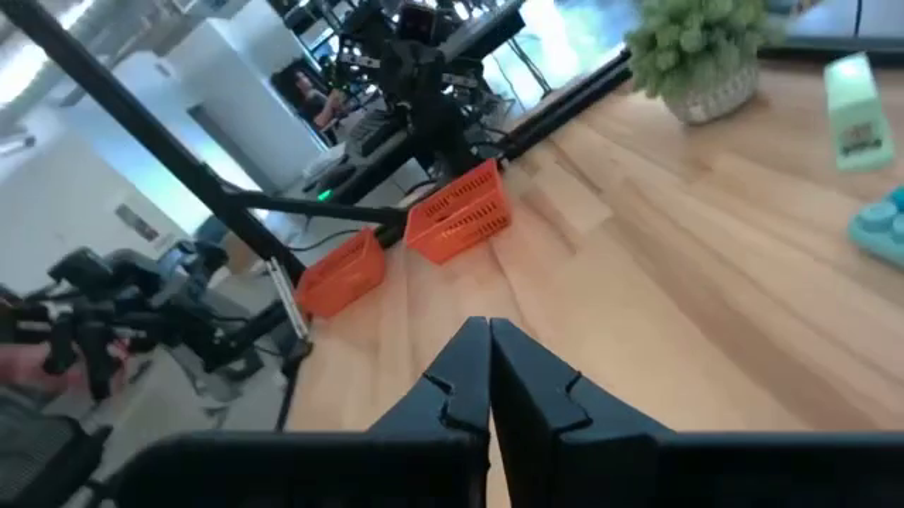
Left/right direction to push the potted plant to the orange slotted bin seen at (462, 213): left.
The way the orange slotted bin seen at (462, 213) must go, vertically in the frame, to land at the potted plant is up.
